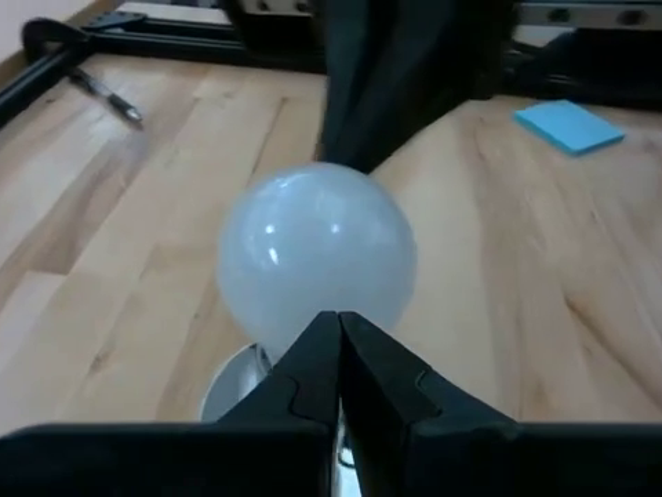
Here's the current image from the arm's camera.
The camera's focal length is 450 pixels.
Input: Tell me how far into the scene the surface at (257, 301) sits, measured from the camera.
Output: Roughly 12.8 centimeters
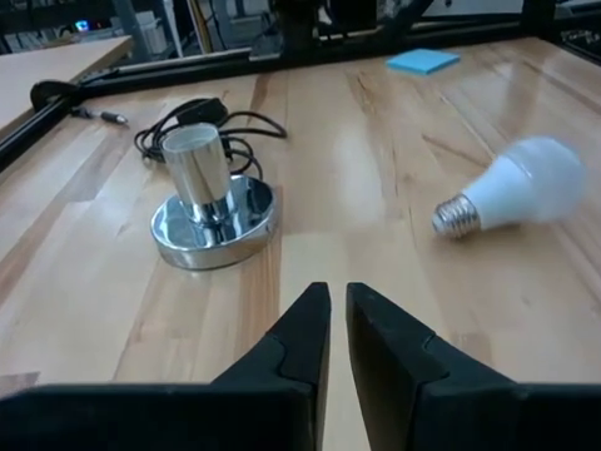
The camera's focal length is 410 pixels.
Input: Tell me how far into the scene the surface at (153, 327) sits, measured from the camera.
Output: Roughly 24.7 centimeters
